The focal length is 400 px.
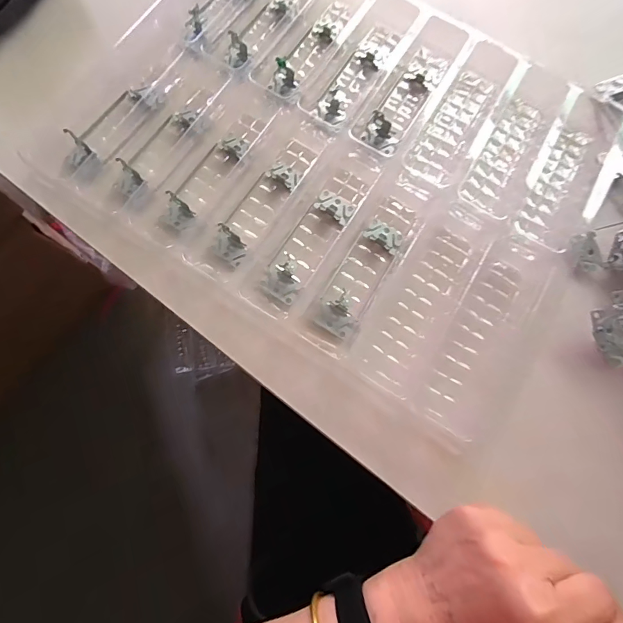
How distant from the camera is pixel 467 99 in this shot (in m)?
0.38

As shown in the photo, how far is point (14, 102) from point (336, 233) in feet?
1.03

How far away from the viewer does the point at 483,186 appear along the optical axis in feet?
1.20

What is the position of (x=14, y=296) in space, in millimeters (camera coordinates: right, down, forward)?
(-898, -48, 1143)

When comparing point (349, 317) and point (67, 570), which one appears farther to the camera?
point (67, 570)

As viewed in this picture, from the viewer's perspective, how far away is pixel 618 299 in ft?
1.16

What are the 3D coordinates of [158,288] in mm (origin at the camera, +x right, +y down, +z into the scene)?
(-126, -20, 318)

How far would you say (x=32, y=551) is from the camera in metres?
1.09

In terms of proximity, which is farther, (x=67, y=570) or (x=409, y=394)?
(x=67, y=570)

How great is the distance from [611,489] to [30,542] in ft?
4.35

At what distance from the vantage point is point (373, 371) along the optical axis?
0.33 metres

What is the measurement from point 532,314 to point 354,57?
29.0cm

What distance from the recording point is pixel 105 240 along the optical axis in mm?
317

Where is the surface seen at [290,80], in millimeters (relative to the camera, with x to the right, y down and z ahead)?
(-20, -221, 359)

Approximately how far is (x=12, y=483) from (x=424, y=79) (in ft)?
4.50

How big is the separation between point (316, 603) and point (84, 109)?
1.456 feet

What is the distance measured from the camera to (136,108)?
0.34 meters

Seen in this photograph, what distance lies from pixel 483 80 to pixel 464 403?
0.30m

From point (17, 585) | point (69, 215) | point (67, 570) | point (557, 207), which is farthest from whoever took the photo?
point (67, 570)

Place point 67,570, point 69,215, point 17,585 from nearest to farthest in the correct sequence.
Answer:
point 69,215 < point 17,585 < point 67,570

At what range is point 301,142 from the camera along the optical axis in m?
0.35

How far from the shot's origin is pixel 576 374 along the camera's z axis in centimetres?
35.1
